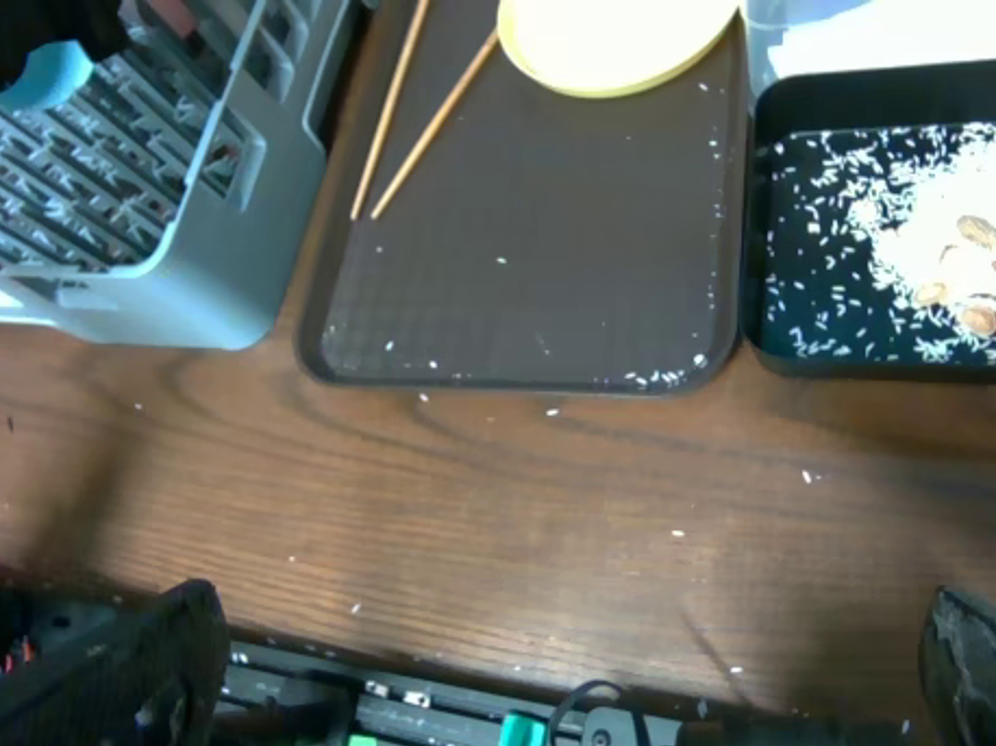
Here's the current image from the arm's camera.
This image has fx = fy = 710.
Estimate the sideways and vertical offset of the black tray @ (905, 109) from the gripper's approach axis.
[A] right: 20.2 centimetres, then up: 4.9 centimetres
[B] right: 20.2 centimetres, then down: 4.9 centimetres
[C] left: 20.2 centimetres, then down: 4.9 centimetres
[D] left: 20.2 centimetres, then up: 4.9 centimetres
[A]
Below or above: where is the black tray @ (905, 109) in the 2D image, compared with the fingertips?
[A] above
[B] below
[A]
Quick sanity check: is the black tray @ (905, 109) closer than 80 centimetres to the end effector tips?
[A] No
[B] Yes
[B]
